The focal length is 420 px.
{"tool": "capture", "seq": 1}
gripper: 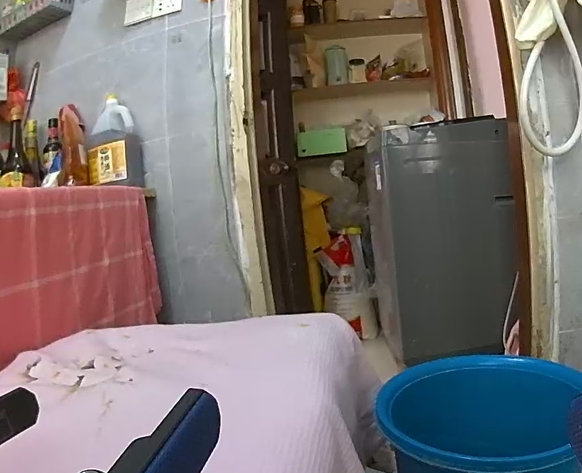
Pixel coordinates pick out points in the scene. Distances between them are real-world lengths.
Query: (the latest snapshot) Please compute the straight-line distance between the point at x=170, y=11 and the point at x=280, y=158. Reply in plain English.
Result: My estimate is 906mm.
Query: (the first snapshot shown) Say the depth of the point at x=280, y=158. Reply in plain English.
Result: 1785mm.
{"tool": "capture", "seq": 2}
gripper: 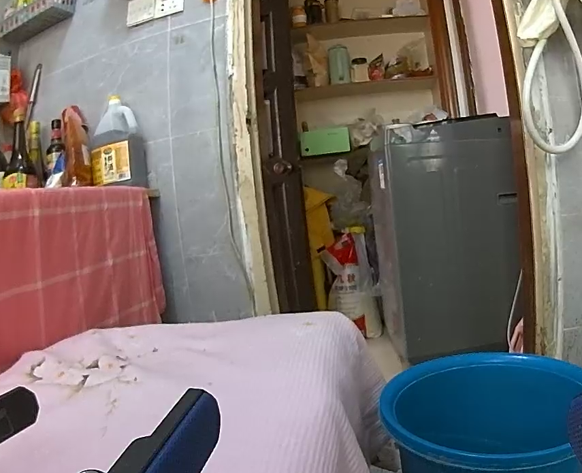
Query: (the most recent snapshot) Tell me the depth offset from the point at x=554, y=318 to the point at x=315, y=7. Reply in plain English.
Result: It's 1279mm farther away.
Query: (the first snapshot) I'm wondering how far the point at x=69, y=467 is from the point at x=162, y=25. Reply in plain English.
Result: 1042mm
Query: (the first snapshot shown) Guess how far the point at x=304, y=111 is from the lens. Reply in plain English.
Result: 2241mm from the camera.
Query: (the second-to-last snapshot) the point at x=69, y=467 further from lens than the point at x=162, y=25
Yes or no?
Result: No
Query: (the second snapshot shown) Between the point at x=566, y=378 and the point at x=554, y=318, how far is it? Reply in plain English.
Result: approx 563mm
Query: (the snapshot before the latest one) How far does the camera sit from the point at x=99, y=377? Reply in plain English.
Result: It's 385mm away.
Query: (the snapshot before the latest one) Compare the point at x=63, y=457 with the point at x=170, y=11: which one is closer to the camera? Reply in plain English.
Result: I'd say the point at x=63, y=457.
